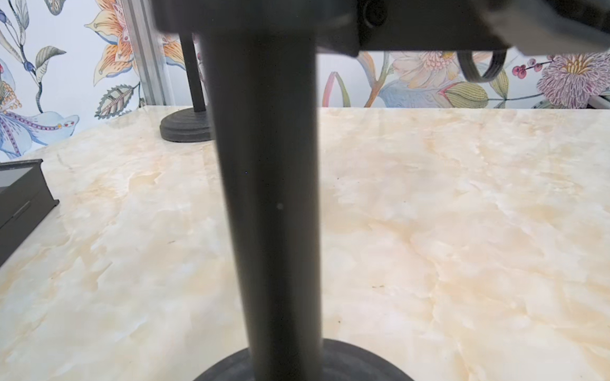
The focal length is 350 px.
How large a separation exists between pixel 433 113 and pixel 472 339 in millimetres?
384

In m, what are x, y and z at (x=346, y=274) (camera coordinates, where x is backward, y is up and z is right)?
(-0.211, -0.048, 0.025)

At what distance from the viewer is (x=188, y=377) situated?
0.15 metres

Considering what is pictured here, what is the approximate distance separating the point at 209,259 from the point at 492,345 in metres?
0.17

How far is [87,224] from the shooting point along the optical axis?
11.05 inches

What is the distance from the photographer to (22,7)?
48.7 centimetres

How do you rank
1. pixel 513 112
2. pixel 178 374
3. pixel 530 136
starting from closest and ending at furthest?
1. pixel 178 374
2. pixel 530 136
3. pixel 513 112

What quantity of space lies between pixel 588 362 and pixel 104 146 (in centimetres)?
50.0

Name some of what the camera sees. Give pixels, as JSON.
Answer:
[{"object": "pole", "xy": [272, 253]}]

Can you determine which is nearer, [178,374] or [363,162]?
[178,374]

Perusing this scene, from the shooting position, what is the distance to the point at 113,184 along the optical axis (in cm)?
34.6

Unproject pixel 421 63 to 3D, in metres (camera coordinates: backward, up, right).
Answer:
(-0.585, 0.182, 0.181)

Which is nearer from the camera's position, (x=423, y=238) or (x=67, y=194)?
(x=423, y=238)

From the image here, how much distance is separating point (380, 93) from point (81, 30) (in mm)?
482

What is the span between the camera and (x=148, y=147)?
441 mm

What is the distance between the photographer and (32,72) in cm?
49.6

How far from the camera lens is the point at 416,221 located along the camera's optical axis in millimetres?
261

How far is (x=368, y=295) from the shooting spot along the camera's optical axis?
19.4cm
